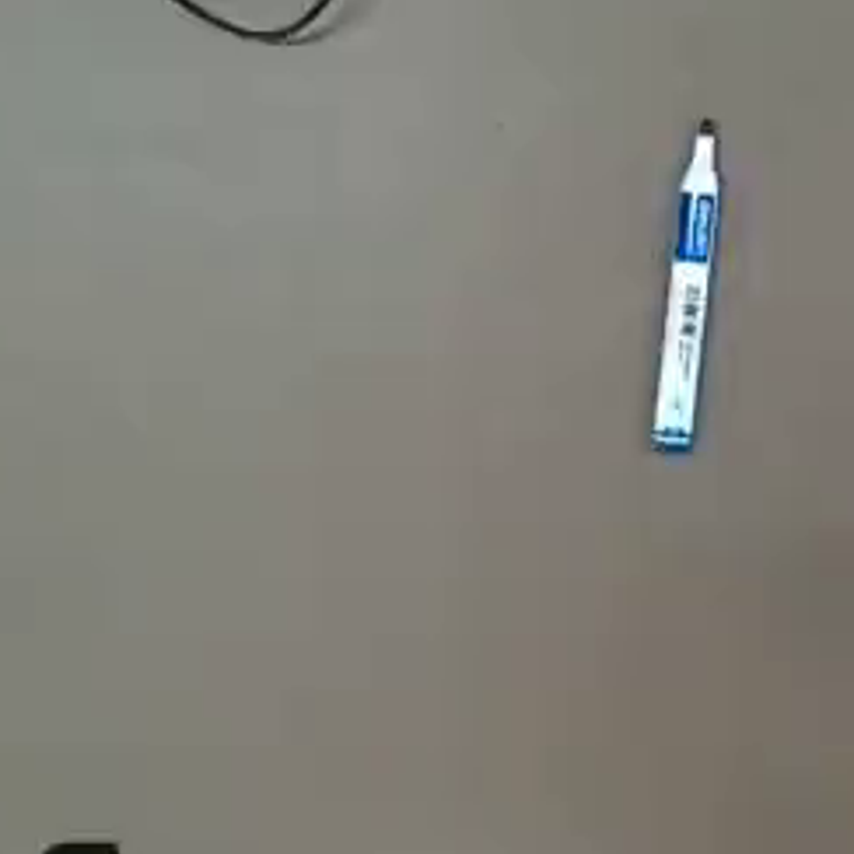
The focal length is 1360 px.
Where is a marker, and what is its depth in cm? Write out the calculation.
Pixel: (701, 183)
Edges: (671, 451), (708, 120)
Size in the image = √((708 − 671)² + (451 − 120)²) = 333 px
Real size ≈ 13.6 cm
Distance from the camera = focal length × real size ÷ size in the image = 1360 × 13.6 ÷ 333 = 55.5 cm
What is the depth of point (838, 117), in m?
0.55
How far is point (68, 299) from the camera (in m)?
0.58
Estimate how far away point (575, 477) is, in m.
0.58
